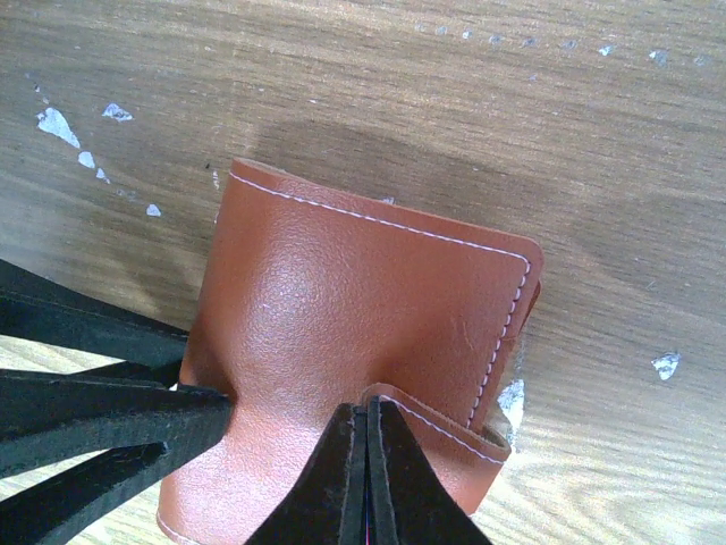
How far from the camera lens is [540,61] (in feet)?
0.31

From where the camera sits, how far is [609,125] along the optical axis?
9.5cm

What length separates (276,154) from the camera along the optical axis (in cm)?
11.0

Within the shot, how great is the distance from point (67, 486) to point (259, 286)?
57 mm

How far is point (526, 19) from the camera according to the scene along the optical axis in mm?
94

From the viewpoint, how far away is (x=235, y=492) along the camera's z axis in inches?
4.51

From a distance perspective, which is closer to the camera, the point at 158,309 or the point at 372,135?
the point at 372,135

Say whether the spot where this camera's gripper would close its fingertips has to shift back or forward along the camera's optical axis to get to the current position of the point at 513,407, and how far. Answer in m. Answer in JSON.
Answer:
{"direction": "forward", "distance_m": 0.018}

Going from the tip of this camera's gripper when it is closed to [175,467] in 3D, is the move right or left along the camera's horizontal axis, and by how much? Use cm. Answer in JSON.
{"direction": "left", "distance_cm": 4.5}

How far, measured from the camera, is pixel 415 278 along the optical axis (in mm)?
95

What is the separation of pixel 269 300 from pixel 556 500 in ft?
0.30

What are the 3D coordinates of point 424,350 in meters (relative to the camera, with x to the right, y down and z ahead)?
(0.013, 0.017, 0.098)

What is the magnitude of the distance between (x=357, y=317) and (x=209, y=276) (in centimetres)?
3.9

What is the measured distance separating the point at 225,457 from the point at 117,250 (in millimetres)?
65

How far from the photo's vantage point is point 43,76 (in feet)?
0.39

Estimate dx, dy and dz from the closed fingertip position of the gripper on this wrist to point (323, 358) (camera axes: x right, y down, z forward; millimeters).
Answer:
(-10, -14, 7)

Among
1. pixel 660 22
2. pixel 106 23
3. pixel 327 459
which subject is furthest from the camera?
pixel 106 23

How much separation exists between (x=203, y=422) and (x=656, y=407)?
0.11 m

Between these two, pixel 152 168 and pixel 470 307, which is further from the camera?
pixel 152 168

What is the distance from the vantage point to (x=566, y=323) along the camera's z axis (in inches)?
4.19

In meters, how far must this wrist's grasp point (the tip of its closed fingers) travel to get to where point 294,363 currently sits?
0.02

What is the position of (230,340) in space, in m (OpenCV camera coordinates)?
(-0.032, 0.016, 0.106)

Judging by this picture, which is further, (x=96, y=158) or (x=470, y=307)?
(x=96, y=158)

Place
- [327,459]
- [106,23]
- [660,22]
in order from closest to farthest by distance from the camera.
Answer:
1. [327,459]
2. [660,22]
3. [106,23]

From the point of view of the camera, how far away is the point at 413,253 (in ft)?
0.31

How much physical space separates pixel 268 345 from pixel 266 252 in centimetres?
2.2

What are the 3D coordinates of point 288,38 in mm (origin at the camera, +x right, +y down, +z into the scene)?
(-18, -56, 104)
